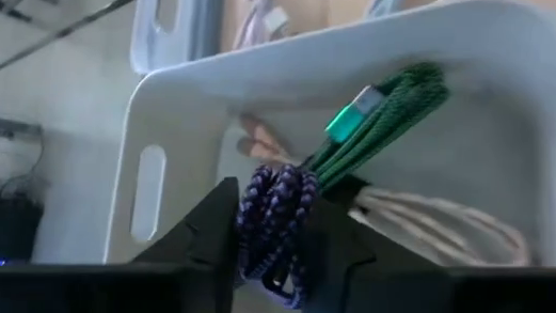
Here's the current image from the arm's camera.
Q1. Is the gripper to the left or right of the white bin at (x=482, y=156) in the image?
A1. left

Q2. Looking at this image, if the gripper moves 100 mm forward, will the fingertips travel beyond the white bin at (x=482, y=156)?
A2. yes

